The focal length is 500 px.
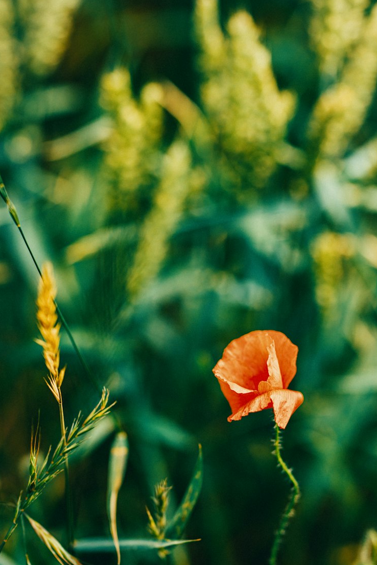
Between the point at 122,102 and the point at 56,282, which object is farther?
the point at 56,282

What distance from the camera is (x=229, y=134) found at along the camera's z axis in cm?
59

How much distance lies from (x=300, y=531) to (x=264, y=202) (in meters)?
0.48

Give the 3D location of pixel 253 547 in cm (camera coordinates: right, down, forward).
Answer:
(10, 40, 73)

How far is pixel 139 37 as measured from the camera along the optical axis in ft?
3.43

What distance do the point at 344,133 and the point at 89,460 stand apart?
545 millimetres

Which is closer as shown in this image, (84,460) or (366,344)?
(84,460)

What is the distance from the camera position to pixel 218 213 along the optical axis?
2.14 feet

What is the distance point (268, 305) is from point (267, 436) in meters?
0.19

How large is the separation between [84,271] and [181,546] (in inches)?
16.4

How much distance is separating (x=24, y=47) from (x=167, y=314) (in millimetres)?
471

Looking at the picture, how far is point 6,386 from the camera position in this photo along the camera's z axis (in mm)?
740

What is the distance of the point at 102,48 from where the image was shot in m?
1.13

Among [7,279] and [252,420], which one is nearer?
[252,420]

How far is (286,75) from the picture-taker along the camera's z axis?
3.18 feet

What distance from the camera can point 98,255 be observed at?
1.97ft

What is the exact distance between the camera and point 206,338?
2.31 feet

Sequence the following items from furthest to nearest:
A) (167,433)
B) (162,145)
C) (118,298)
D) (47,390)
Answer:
(162,145)
(47,390)
(167,433)
(118,298)

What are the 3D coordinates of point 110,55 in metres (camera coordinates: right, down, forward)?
(-0.12, -0.36, 0.82)

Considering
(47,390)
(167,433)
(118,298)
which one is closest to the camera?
(118,298)

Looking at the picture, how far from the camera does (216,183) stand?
2.40 ft

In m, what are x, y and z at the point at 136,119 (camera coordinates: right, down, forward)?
(-0.05, -0.17, 0.54)

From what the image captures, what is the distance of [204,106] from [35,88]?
1.12 feet
